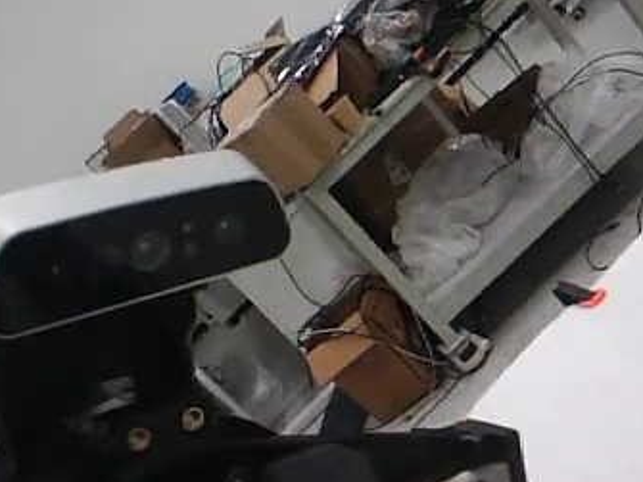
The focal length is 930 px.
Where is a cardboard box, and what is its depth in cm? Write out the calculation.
Position in the image: (363, 360)
Endpoints: (343, 317), (402, 412)
Apparent size = √((402 - 343)² + (412 - 317)²) = 112 px
Real size ≈ 30.0 cm
Depth = focal length · real size / apparent size = 930 · 30.0 / 112 = 249.1 cm
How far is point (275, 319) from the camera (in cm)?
282.7
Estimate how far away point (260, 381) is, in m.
3.31
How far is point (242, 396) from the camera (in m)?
3.35
